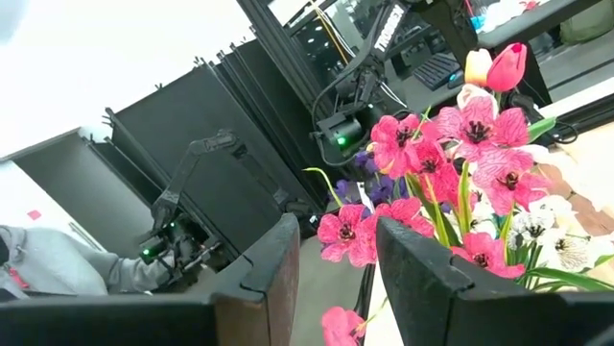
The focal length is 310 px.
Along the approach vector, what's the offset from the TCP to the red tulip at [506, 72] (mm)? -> 230 millimetres
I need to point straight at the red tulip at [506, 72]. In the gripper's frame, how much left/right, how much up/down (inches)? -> Right: 7.2 inches and up: 1.6 inches
